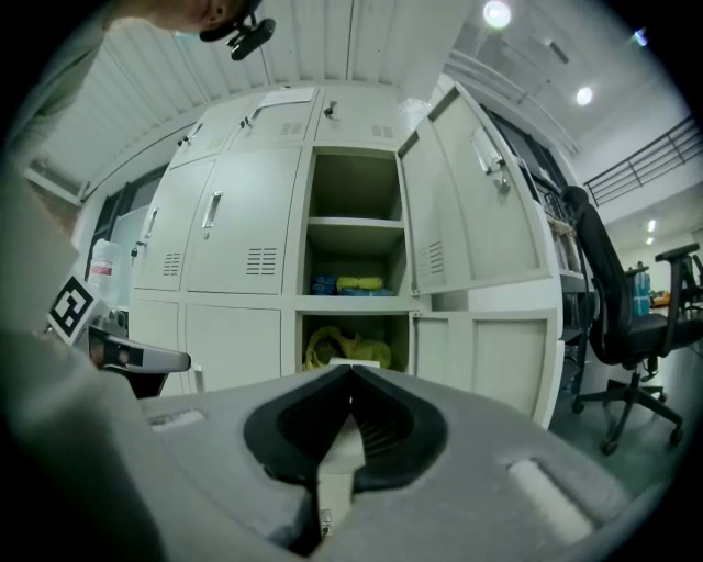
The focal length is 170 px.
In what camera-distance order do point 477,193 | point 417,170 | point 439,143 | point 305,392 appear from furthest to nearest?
point 417,170, point 439,143, point 477,193, point 305,392

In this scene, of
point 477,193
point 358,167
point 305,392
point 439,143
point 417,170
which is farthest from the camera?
point 358,167

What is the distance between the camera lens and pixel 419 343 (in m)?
0.33

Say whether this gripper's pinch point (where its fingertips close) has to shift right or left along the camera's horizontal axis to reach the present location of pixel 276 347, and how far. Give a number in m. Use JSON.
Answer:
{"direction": "left", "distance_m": 0.151}

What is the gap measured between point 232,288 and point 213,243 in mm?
134

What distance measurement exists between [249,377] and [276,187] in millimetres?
456

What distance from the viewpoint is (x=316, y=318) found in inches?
27.25

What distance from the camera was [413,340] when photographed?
0.34 meters

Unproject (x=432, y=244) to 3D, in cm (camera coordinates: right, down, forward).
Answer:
(16.4, -7.8, 31.7)

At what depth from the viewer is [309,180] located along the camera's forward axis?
0.39 metres

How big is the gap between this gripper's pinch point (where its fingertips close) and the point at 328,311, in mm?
233

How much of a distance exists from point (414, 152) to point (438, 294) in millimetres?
377

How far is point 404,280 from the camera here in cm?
50.7

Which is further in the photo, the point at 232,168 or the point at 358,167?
the point at 358,167

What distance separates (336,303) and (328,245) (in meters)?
0.31

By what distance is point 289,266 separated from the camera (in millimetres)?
341

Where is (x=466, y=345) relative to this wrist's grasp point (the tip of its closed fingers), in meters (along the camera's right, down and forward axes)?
(0.183, 0.044, 0.112)

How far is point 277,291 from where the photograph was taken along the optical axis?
332 mm

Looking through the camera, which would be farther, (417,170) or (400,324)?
(400,324)

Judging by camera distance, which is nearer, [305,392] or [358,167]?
[305,392]

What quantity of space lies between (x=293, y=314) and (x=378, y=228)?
0.31 m

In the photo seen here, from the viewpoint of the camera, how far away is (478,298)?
302 mm

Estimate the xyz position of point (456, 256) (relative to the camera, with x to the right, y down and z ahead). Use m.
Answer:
(0.178, -0.045, 0.256)

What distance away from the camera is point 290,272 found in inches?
13.37

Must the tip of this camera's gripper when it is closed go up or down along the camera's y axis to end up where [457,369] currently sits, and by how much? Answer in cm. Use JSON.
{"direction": "down", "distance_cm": 8.9}

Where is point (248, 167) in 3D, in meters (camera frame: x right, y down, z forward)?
(-0.295, -0.329, 0.373)

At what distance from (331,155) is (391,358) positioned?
0.71 meters
